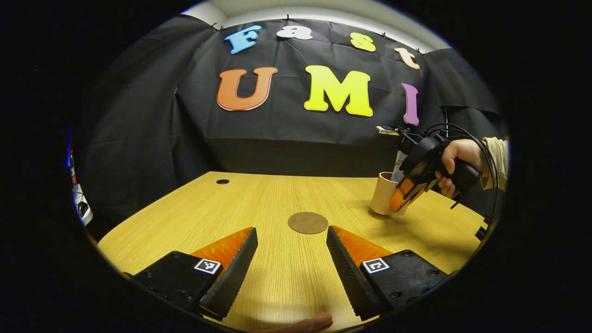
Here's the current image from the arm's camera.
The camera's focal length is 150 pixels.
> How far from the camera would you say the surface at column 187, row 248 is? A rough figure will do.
17 cm
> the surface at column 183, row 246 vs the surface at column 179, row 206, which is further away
The surface at column 179, row 206
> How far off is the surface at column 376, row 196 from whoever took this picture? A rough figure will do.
32 cm
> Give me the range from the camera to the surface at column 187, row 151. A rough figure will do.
58 cm
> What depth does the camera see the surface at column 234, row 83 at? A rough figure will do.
55 cm
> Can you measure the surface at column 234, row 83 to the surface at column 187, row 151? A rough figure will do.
44 cm
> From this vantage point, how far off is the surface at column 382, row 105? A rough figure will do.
59 cm
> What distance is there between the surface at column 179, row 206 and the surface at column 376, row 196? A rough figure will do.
50 cm
